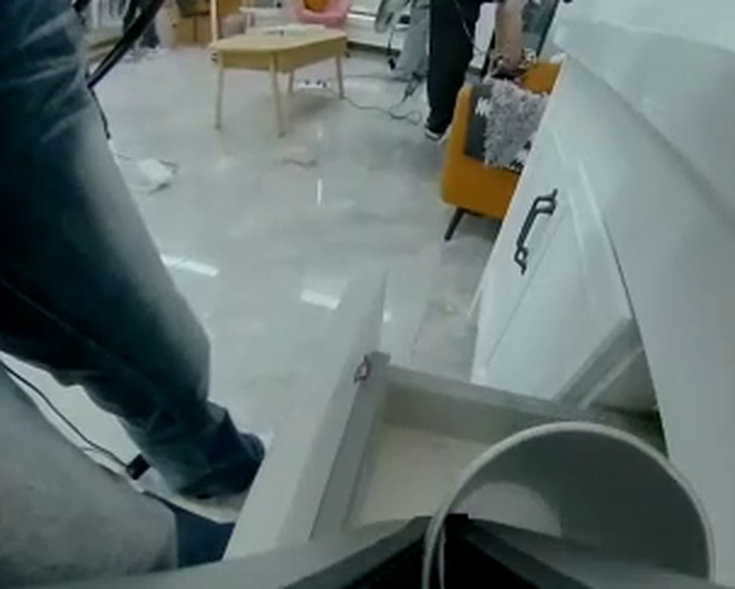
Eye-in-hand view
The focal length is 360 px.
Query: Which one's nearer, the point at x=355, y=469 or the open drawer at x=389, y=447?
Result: the point at x=355, y=469
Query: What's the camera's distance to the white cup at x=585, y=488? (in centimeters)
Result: 9.9 cm
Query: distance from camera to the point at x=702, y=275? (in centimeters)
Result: 12.4 cm
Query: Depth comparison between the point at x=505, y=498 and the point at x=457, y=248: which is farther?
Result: the point at x=457, y=248
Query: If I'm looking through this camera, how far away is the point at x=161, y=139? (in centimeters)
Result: 189.0 cm
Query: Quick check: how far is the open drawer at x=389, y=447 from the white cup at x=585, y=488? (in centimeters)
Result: 18.4 cm
